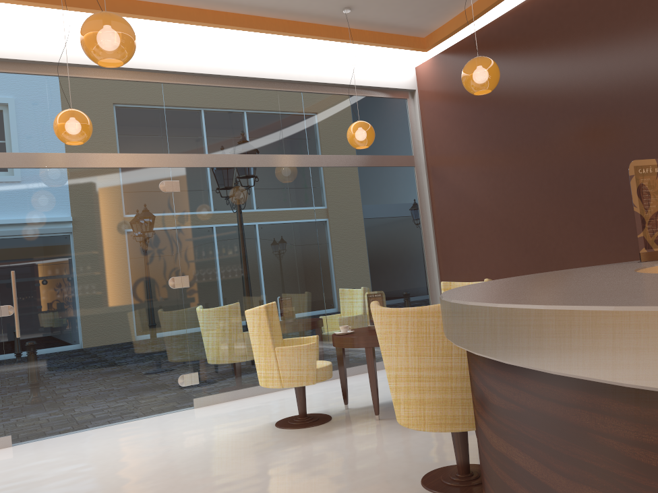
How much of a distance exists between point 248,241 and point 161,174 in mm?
1154

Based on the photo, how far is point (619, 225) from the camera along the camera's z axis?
532cm

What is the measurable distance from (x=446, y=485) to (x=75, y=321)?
3952 millimetres

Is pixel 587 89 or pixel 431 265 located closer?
pixel 587 89

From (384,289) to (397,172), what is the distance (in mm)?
1511

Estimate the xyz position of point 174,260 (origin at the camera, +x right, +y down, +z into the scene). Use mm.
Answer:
(-1591, 149, 6163)

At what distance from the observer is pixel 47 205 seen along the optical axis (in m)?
5.64

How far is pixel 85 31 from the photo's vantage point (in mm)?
3236

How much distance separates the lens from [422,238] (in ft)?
25.4

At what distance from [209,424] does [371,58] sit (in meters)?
4.80

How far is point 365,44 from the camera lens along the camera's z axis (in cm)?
701

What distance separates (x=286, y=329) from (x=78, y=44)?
3.59 meters

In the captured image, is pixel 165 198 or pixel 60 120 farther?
pixel 165 198

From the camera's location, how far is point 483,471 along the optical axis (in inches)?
56.1

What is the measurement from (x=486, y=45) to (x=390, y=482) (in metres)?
5.12

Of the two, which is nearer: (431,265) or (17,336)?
(17,336)

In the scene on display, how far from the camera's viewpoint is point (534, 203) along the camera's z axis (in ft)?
20.5

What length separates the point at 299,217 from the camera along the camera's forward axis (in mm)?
6909

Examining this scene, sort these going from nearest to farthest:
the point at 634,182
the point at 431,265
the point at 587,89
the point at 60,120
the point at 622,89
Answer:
the point at 634,182 → the point at 60,120 → the point at 622,89 → the point at 587,89 → the point at 431,265

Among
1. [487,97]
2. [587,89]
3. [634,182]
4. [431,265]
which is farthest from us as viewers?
[431,265]

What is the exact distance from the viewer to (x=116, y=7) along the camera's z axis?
561 cm

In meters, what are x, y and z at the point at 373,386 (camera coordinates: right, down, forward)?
(0.36, 1.12, 4.78)

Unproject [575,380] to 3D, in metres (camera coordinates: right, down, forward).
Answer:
(0.37, 0.20, 0.89)
